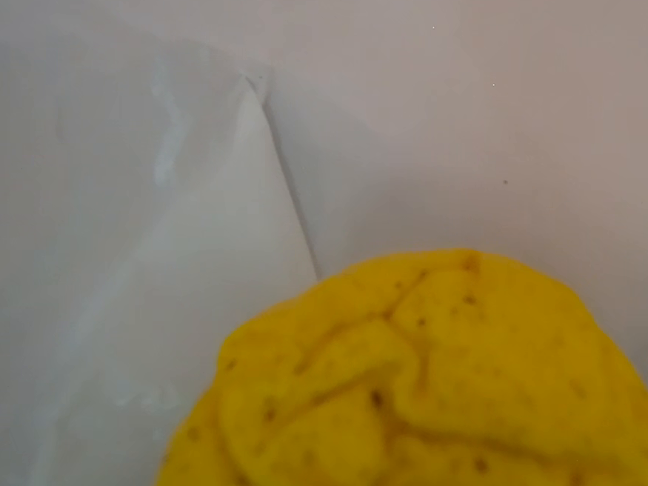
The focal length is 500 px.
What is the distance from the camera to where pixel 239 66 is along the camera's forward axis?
145 mm

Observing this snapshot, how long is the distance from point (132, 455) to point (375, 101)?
0.311ft

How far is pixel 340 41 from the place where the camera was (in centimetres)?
13.9

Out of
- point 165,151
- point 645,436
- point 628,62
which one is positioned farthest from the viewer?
point 165,151

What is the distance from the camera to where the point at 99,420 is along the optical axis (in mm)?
130

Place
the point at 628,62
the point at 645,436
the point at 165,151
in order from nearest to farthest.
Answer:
the point at 645,436
the point at 628,62
the point at 165,151

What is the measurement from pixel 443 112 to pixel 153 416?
95 millimetres

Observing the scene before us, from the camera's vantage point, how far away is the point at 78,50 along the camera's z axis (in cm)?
16.0

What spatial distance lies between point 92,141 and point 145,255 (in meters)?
0.036

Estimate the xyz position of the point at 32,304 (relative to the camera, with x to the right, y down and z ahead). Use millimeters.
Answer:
(-67, 13, 142)

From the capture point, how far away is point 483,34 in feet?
0.420

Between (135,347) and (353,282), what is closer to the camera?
(353,282)

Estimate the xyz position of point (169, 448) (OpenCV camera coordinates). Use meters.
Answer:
(-0.019, 0.025, 0.074)

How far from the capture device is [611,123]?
0.370 feet

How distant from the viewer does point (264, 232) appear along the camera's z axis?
0.130 m

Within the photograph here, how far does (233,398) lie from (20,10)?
0.494 feet

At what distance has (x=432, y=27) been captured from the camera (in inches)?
5.22

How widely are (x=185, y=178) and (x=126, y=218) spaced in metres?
0.017

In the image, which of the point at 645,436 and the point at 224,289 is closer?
the point at 645,436

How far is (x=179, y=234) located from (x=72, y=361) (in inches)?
1.38

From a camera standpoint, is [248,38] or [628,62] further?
[248,38]

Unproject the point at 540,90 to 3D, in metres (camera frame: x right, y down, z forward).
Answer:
(0.057, -0.038, 0.120)

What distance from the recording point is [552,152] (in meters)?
0.115
